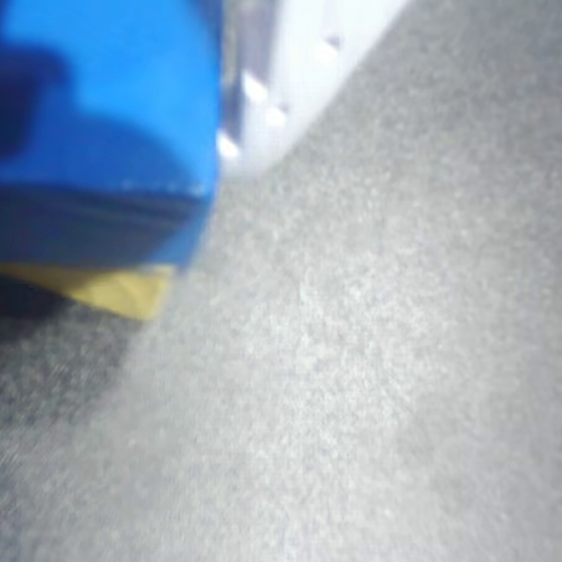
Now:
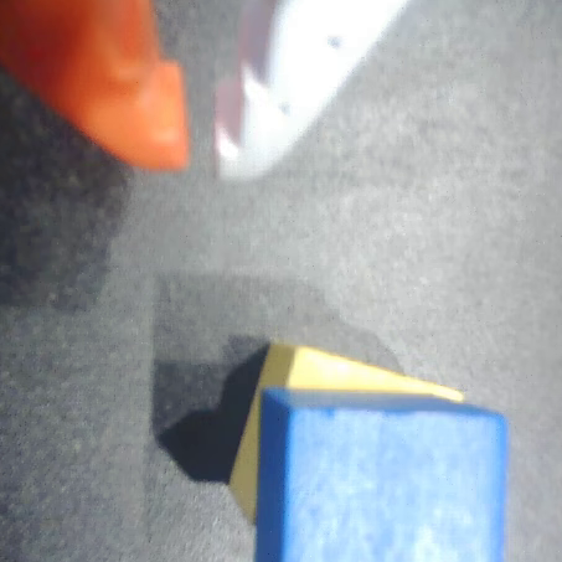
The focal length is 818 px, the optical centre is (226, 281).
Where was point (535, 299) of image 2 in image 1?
[337, 169]
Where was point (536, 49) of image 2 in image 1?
out of view
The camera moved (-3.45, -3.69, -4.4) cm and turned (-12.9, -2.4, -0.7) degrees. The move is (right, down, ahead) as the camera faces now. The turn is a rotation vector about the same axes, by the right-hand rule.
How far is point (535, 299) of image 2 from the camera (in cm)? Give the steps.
Same point in image 1: (337, 169)
Lens distortion: too large to triangulate
Depth by eye ~ 13.4 cm
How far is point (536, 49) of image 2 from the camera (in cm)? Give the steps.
Same point in image 1: out of view, so can't triangulate
Depth by eye ~ 13.4 cm
